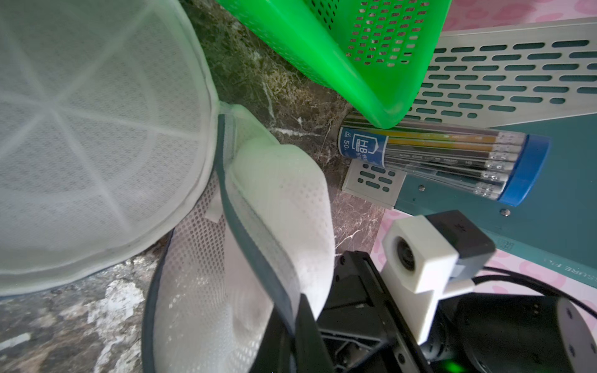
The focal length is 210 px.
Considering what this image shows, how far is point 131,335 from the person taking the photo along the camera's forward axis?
172 millimetres

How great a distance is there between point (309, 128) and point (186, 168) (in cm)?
15.2

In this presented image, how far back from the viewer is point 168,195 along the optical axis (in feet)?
0.508

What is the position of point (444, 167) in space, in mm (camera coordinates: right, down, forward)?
(169, -20, 230)

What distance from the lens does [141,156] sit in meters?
0.137

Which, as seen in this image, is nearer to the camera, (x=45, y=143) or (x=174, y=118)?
(x=45, y=143)

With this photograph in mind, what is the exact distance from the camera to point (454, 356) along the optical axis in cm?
17.6

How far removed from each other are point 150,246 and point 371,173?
12.22 inches

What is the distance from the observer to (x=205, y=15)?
14.2 cm

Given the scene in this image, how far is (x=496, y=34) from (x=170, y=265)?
44.5 cm

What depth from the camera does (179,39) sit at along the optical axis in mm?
133

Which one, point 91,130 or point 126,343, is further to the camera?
point 126,343

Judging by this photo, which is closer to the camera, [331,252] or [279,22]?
[279,22]

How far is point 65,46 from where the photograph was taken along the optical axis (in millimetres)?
103

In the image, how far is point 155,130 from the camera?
0.138m

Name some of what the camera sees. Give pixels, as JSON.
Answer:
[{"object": "flat round mesh panel", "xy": [96, 128]}]

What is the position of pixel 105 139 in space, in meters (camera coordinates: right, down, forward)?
(-0.110, -0.026, 0.123)

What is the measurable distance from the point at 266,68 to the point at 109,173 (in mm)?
143
